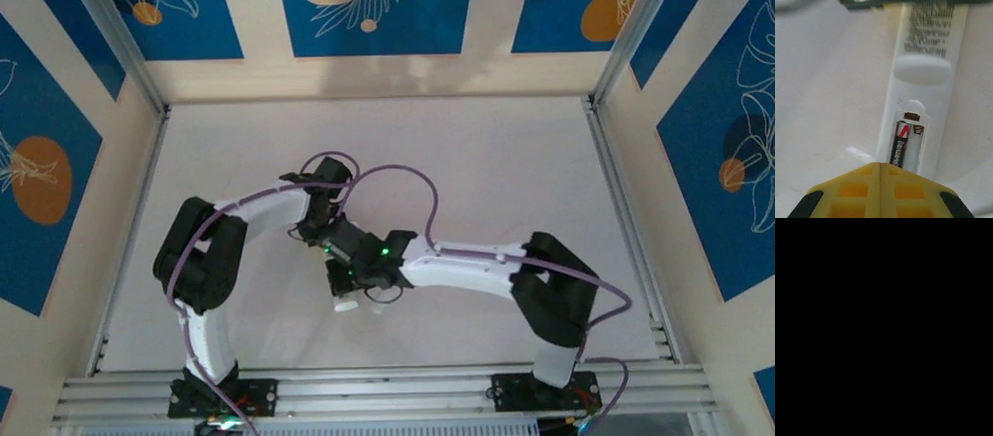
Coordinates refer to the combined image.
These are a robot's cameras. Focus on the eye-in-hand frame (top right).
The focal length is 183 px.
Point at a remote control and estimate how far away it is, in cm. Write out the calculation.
Location: (926, 74)
Opposite edges: (889, 80), (950, 92)
Size in pixels = √((950 - 889)² + (92 - 80)²) = 62 px
Actual size ≈ 4.7 cm
Depth = focal length · actual size / size in pixels = 183 · 4.7 / 62 = 13.9 cm
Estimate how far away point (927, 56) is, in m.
0.134
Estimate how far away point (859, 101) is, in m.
0.172
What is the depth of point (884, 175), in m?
0.075
